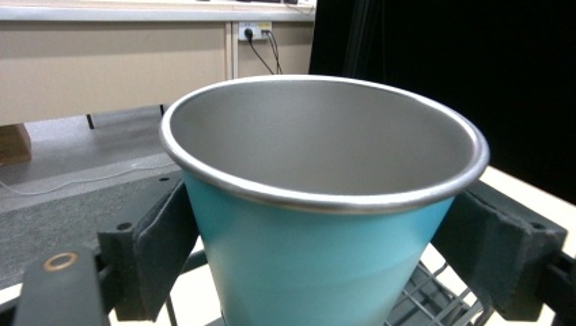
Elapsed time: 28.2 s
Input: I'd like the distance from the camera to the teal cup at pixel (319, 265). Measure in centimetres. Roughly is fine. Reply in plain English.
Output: Roughly 6 cm.
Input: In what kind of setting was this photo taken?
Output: The photo was taken indoors, in a room with a grey floor.
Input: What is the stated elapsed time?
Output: The stated elapsed time is 28.2 s.
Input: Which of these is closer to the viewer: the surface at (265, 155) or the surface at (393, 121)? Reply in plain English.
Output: I'd say the surface at (393, 121).
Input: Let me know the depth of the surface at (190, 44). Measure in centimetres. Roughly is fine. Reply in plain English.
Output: It's about 133 cm away.
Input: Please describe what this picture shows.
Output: The picture shows a teal cup with a silver rim and a grey interior between two dark gripper fingers, with a wire rack below it and a power outlet with plugged-in cords in the background.
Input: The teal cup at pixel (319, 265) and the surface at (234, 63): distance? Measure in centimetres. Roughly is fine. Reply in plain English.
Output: About 152 cm.
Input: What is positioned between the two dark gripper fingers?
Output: A teal cup with a silver rim is between the gripper fingers.
